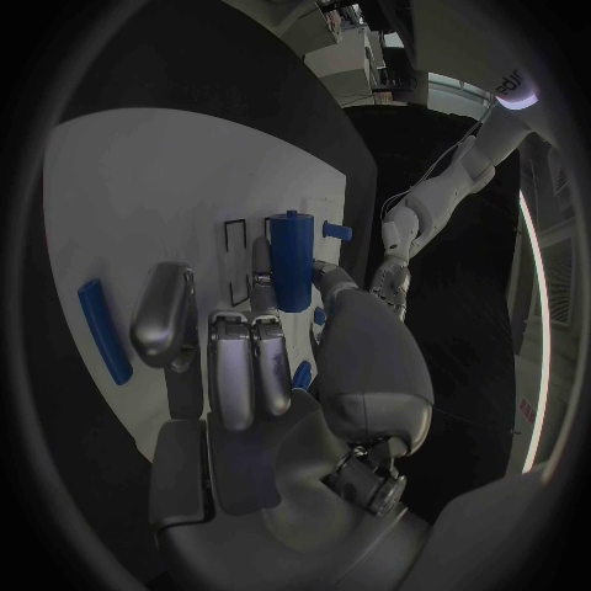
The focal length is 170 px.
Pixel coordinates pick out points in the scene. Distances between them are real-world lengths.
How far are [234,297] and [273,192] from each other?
9.2cm

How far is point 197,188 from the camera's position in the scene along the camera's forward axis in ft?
0.316

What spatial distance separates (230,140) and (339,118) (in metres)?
0.247

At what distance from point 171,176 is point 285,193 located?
0.116m

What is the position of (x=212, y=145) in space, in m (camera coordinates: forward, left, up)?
(0.096, 0.058, 0.088)

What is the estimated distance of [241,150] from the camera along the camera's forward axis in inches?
4.57

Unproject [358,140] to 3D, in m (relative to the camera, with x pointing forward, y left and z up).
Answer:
(0.330, -0.172, 0.311)

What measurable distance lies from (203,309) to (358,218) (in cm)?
43.0

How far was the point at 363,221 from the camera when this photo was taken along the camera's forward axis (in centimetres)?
46.3

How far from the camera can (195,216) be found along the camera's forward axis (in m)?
0.100

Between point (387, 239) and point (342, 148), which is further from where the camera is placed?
point (387, 239)

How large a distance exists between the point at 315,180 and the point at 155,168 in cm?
19.5

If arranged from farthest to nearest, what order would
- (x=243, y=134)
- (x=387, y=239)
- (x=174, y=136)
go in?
(x=387, y=239) > (x=243, y=134) > (x=174, y=136)

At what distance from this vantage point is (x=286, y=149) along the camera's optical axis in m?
0.155

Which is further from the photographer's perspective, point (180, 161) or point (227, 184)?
point (227, 184)

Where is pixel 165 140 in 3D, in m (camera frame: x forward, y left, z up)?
(0.069, 0.079, 0.078)

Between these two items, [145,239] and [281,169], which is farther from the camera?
[281,169]

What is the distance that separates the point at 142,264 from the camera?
0.253 feet

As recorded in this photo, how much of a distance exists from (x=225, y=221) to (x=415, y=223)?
0.403 m

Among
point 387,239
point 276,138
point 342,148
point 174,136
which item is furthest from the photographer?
point 387,239

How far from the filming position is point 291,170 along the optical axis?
168 mm

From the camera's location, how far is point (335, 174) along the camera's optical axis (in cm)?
25.6

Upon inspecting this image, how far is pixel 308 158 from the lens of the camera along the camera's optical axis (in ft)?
0.617
